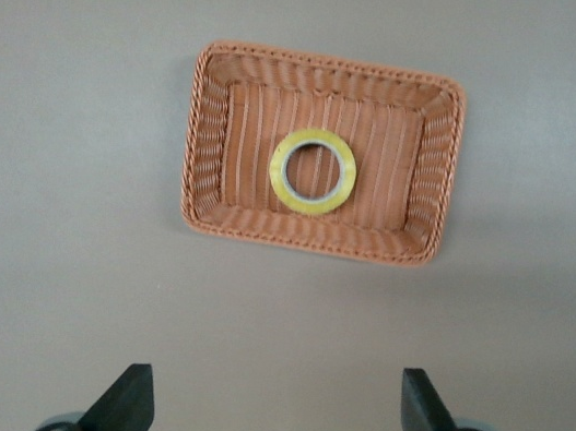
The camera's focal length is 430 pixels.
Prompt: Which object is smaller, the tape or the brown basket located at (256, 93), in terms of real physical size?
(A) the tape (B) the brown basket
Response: A

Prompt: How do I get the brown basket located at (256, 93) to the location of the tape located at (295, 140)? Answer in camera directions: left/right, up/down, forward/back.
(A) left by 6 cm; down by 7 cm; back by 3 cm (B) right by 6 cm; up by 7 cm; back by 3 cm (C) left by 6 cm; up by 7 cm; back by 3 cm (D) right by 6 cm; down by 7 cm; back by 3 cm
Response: D

